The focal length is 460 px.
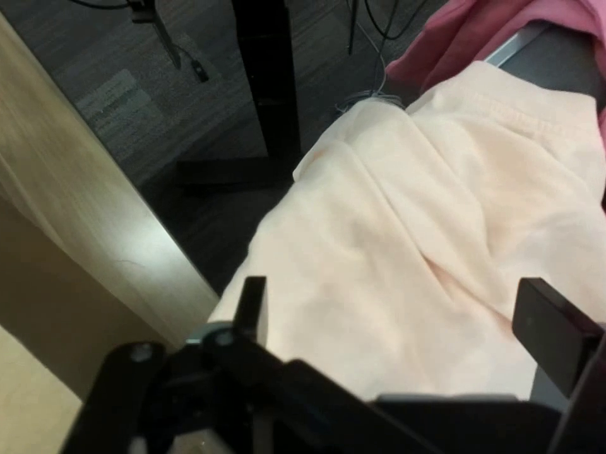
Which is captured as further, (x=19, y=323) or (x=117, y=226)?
(x=117, y=226)

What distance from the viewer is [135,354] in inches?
4.14

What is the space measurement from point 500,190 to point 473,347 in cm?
6.4

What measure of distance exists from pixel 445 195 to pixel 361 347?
6.7cm

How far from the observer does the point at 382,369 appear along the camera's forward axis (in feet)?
0.593

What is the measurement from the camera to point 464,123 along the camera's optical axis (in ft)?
0.640

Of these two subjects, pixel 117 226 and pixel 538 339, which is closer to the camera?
pixel 538 339

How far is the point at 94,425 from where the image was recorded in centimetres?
8.6

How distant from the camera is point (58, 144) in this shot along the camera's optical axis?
587 mm

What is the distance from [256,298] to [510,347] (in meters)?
0.110

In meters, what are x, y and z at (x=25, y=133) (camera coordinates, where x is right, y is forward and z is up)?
(-0.353, 0.592, 0.118)

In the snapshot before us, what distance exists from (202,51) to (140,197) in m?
1.014

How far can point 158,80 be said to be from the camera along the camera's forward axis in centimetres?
142.3

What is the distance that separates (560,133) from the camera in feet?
0.643

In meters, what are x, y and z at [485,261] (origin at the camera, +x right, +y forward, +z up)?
(0.068, 0.172, -0.013)

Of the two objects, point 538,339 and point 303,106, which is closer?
point 538,339

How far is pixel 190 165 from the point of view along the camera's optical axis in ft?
4.222
